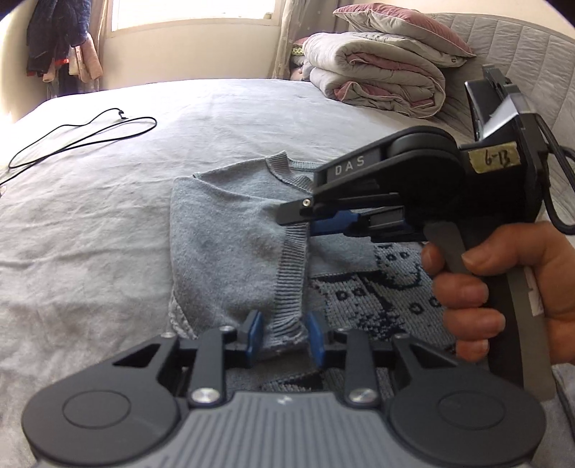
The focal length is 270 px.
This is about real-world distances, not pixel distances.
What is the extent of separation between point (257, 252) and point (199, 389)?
14.1 centimetres

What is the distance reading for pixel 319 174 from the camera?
154 millimetres

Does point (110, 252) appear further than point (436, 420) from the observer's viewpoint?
Yes

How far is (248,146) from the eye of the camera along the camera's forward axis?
0.393 meters

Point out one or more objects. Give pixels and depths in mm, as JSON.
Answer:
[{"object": "grey sweater", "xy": [230, 252], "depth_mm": 196}, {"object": "bed", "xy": [90, 223], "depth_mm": 219}]

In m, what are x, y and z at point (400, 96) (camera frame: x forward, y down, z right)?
(0.831, -0.599, 0.446)

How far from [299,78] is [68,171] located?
71.33 inches

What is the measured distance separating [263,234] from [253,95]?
72.6 cm

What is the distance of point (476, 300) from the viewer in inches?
4.23

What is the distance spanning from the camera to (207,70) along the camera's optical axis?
182.3 cm

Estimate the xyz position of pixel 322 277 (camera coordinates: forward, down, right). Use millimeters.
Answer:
(198, 18, 29)

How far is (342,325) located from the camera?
166 mm

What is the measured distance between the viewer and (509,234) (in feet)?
0.317

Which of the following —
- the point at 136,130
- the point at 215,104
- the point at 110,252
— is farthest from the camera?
the point at 215,104

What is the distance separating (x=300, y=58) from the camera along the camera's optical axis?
1.661 meters

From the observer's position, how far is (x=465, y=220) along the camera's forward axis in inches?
4.86

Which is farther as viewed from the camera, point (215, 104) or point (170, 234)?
point (215, 104)

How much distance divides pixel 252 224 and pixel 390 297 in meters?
0.124
